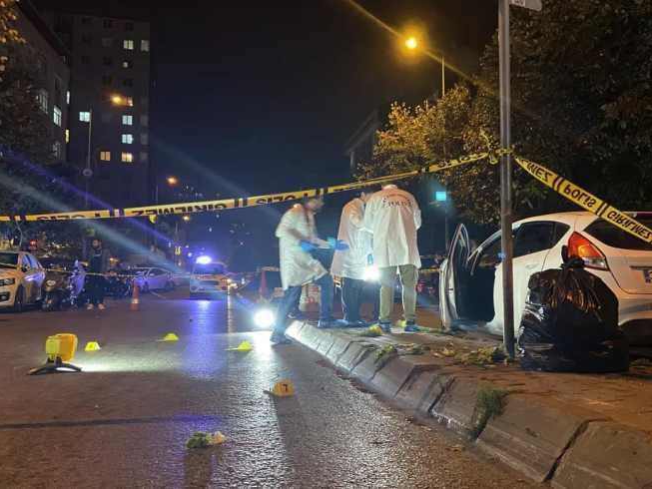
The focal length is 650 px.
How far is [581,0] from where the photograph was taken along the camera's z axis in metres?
9.46

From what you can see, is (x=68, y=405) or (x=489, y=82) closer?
(x=68, y=405)

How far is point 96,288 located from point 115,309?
5.51 feet

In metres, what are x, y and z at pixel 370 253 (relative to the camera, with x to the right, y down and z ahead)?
(0.64, 0.13, 9.22)

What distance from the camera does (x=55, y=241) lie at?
35.9m

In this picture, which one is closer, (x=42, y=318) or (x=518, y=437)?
(x=518, y=437)

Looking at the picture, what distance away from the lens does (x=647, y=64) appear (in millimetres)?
9469

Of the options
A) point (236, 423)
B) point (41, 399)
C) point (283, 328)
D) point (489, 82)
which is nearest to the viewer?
point (236, 423)

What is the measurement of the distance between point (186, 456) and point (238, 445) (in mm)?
365

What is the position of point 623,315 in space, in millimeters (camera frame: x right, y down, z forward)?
(2581, 619, 5608)

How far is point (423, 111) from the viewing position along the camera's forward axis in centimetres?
2536

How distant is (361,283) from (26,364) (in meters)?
4.81

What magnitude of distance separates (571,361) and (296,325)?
6464 millimetres

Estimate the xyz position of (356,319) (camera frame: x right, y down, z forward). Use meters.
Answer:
(0.47, 1.14, 9.91)

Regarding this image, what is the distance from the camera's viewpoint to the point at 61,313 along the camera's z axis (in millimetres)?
17022

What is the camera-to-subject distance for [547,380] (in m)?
4.89

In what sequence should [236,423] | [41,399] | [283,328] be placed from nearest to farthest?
1. [236,423]
2. [41,399]
3. [283,328]

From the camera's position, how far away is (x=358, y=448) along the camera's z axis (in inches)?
166

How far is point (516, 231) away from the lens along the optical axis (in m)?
7.52

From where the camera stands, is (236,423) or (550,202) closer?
(236,423)

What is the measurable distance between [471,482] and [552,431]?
22.7 inches

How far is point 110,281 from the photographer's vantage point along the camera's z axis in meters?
26.7

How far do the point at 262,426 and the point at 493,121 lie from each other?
10328 millimetres
